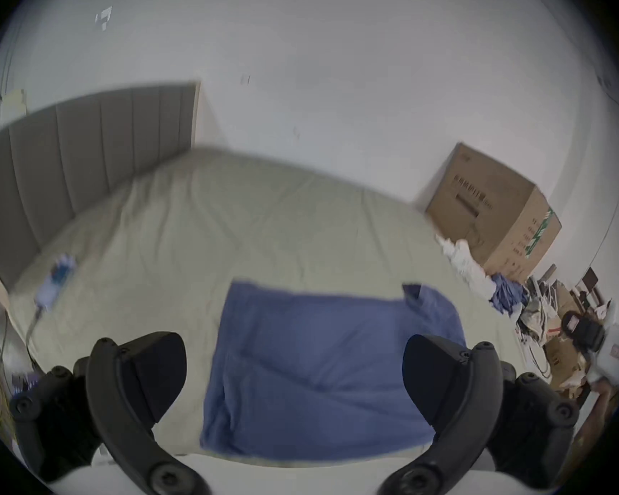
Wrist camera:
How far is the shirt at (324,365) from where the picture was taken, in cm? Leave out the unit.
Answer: 31.6
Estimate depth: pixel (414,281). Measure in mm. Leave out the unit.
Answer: 569
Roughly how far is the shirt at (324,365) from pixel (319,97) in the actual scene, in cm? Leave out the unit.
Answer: 109.3
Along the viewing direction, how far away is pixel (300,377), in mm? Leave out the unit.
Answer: 287
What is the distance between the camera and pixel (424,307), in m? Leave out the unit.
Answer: 0.473
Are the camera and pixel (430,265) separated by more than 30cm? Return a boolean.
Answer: True
